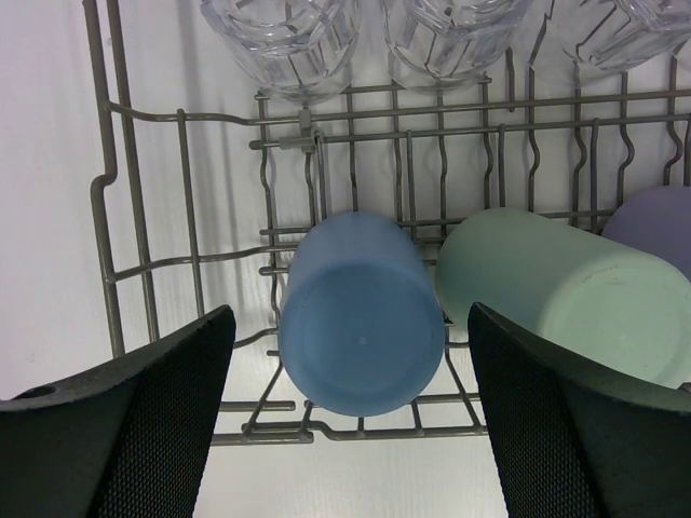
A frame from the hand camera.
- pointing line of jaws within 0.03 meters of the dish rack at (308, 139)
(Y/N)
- N
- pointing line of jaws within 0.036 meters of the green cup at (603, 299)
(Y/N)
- N
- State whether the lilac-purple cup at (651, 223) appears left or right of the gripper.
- Confirmed: right.
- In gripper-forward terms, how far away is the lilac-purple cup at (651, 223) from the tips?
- The lilac-purple cup at (651, 223): 8.2 centimeters.
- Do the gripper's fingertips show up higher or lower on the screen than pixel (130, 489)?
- The gripper's fingertips are higher in the 2D image.
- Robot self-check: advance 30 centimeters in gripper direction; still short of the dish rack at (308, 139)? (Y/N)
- N
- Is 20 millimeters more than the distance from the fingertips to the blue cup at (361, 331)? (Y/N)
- Y
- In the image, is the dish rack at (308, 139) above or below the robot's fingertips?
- The dish rack at (308, 139) appears above the robot's fingertips in the image.
